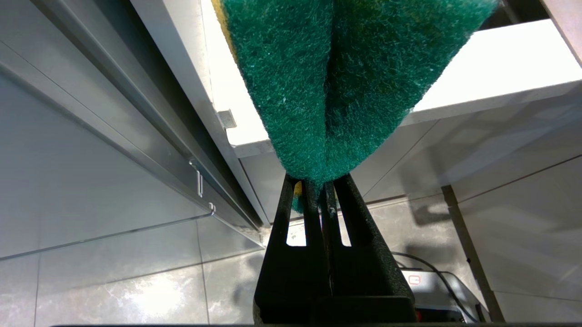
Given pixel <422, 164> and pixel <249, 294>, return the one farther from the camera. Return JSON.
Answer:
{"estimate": "pixel <249, 294>"}
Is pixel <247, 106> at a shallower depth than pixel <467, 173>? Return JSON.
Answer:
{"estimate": true}
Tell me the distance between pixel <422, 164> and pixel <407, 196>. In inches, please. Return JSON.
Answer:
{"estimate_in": 18.6}
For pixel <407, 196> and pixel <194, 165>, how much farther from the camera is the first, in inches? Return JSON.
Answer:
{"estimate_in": 33.3}
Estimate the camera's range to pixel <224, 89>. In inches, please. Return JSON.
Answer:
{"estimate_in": 15.0}
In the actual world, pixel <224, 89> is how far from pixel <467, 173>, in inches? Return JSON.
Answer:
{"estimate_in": 36.7}
